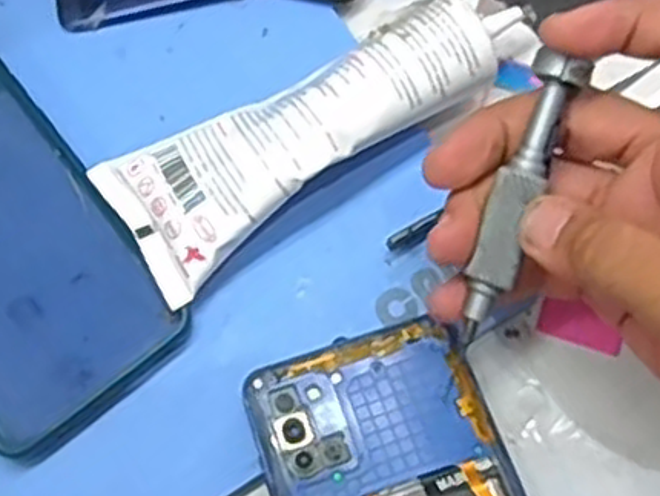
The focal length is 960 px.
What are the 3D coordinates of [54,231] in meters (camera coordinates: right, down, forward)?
(-0.098, -0.006, 0.338)

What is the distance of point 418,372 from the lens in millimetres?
309

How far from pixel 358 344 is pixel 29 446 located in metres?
0.110

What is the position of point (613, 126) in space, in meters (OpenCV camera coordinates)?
(0.086, -0.037, 0.289)

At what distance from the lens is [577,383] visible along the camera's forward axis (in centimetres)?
32.3

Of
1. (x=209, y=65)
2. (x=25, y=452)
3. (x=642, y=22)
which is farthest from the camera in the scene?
(x=209, y=65)

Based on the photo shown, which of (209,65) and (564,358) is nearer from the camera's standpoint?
(564,358)

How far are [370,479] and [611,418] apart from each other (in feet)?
0.277

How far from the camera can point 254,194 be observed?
31.0cm

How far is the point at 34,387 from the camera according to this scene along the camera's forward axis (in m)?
0.318

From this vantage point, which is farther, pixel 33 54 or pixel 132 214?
pixel 33 54

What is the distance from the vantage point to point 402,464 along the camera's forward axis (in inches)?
11.74

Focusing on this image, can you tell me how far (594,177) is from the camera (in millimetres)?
302

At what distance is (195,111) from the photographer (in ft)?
1.173

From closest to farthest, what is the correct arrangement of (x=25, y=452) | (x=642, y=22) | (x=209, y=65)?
(x=642, y=22) < (x=25, y=452) < (x=209, y=65)

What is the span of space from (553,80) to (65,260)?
0.176 meters

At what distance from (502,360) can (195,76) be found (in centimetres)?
15.4

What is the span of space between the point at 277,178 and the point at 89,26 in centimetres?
11.5

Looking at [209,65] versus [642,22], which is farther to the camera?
[209,65]

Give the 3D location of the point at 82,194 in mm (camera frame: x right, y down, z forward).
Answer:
(-89, -19, 340)

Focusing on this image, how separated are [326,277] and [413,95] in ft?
0.226

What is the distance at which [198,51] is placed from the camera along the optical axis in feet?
1.189

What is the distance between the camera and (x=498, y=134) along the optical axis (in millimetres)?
290
